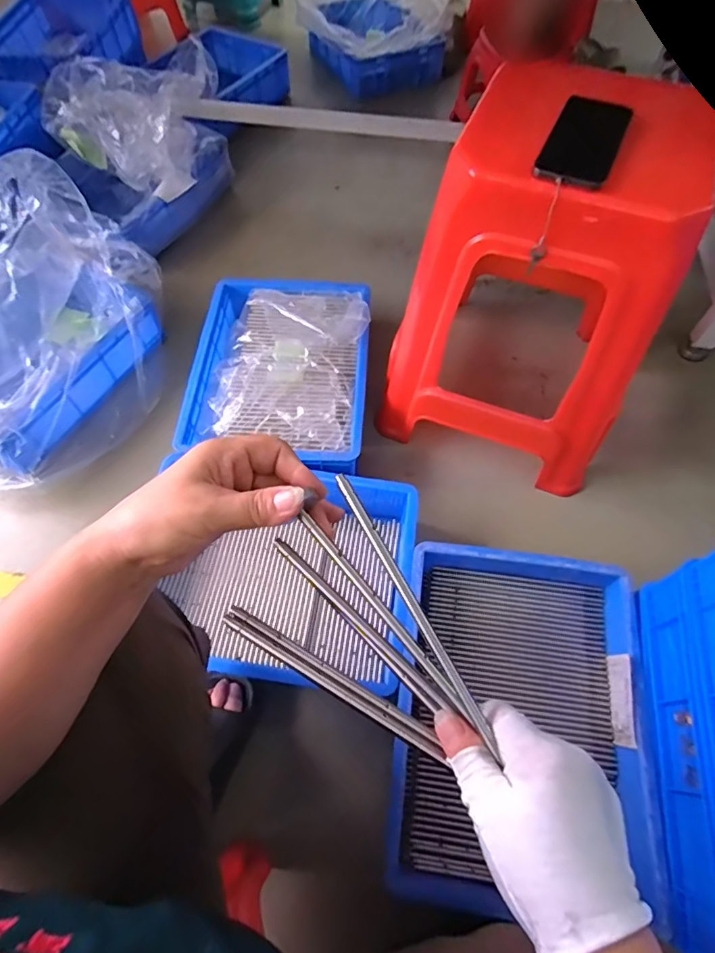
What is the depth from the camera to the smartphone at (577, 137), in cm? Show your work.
Edge pixels: (599, 100), (565, 183)
True size parallel to the image plane ≈ 9.9 cm
Size in the image = √((599 - 565)² + (183 - 100)²) = 90 px
Focal length ≈ 490 px
Depth = focal length · true size / size in the image = 490 · 9.9 / 90 = 53.9 cm
